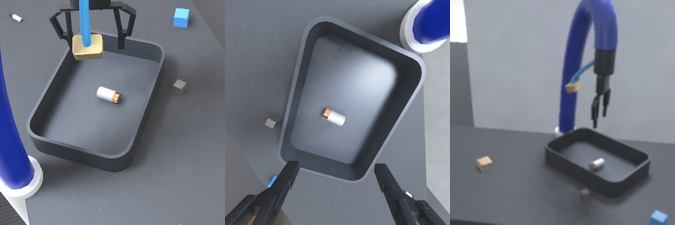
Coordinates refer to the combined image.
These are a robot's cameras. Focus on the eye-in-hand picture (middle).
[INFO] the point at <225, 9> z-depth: 8.0 in.
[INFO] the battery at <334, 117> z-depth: 9.6 in.
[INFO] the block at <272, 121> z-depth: 10.0 in.
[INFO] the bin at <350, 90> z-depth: 9.8 in.
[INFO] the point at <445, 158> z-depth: 25.2 in.
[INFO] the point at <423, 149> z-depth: 12.0 in.
